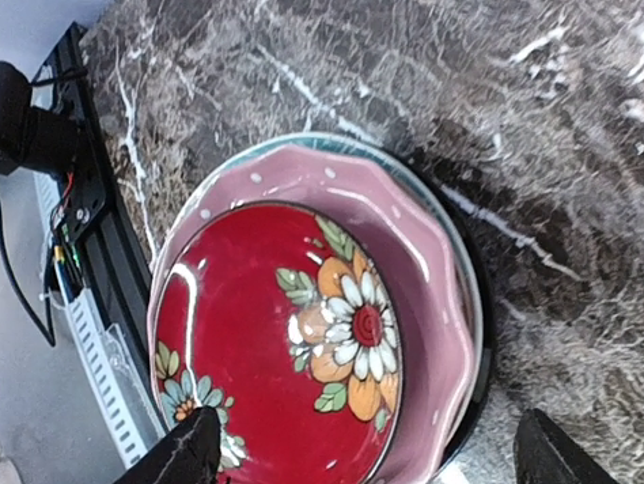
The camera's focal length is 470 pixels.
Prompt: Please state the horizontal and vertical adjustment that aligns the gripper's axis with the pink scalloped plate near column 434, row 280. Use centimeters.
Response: right 2.7 centimeters, down 2.2 centimeters

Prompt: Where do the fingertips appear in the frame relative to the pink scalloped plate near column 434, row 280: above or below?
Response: below

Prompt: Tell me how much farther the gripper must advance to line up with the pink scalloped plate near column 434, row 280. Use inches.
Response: 3.6 inches

